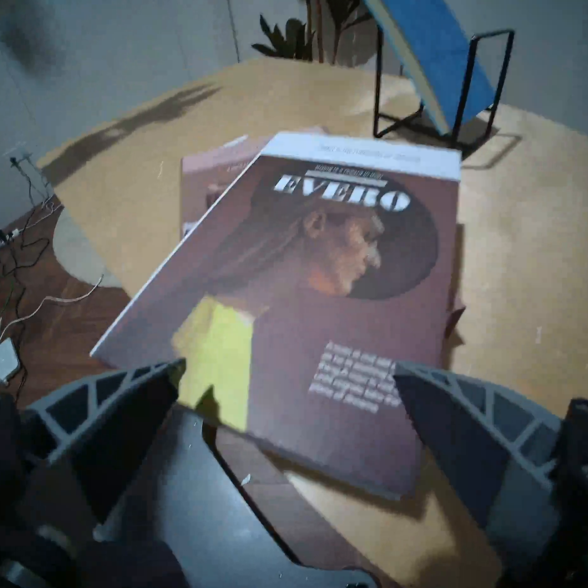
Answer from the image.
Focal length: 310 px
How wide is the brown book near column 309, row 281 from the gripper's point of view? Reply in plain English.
I'd estimate 16.5 cm.
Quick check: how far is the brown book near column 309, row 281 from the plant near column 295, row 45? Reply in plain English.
Close to 153.2 cm.
